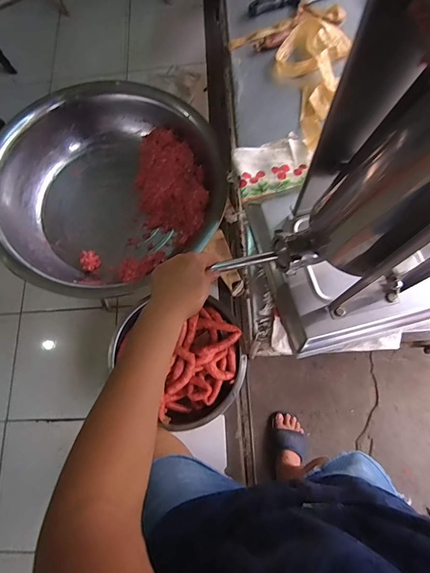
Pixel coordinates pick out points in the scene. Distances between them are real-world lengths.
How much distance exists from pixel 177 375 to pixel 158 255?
40.1cm

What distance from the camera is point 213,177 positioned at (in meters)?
0.910

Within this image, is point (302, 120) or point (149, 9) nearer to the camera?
point (302, 120)

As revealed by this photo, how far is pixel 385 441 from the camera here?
123.4cm

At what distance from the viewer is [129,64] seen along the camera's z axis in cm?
186.7

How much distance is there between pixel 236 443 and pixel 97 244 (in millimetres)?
798

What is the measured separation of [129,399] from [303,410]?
1.047m

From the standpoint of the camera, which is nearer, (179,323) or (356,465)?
(179,323)

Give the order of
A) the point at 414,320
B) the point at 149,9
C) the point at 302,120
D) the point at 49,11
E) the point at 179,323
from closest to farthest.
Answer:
the point at 179,323
the point at 414,320
the point at 302,120
the point at 149,9
the point at 49,11

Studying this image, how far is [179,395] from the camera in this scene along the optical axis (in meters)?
1.161

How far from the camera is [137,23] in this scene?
70.47 inches

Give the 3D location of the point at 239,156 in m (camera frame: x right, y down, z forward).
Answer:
(0.050, -0.270, 0.712)

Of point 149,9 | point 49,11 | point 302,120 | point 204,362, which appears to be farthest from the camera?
point 49,11

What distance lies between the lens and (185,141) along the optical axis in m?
0.974

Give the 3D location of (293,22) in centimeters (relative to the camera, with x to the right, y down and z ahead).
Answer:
(18.7, -62.6, 80.4)

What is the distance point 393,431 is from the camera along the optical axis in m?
1.242

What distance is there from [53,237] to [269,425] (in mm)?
942

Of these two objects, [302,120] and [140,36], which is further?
[140,36]

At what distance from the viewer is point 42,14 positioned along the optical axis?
199.0cm

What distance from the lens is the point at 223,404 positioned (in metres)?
1.134

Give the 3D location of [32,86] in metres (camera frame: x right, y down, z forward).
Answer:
(-0.925, -1.015, 1.687)

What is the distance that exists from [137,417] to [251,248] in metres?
0.405

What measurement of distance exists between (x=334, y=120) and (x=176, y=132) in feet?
2.090
